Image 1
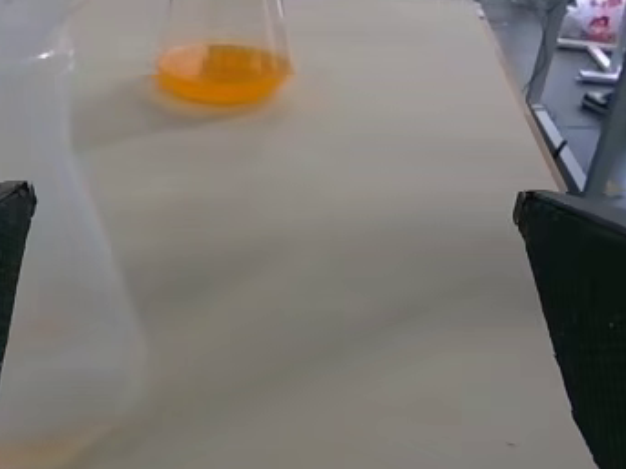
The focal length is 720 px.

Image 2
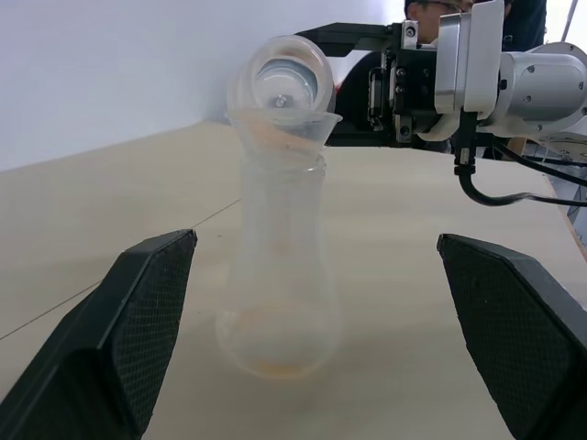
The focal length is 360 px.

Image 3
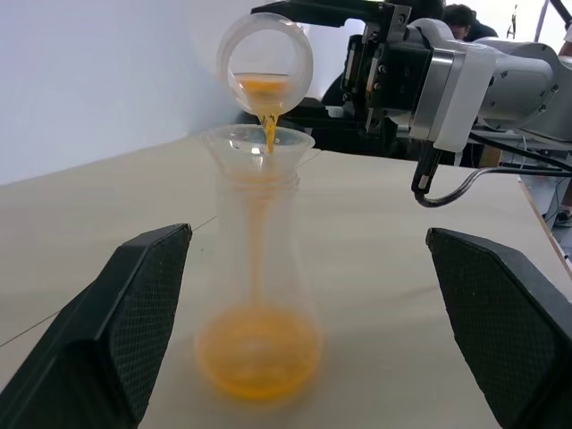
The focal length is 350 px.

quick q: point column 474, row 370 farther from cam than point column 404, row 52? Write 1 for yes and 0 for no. 0
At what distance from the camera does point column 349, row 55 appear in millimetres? Point column 349, row 55 sits about 220 millimetres away.
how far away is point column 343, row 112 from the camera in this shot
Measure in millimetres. It's about 241 millimetres away.
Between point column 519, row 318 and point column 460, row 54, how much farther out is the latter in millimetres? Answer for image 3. My estimate is 121 millimetres.
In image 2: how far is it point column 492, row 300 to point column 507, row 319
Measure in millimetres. Close to 6 millimetres.
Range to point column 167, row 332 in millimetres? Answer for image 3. Estimated at 82 millimetres.
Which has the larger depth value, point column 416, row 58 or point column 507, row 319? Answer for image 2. That's point column 416, row 58.
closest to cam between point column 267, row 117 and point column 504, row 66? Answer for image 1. Point column 267, row 117 sits closer.
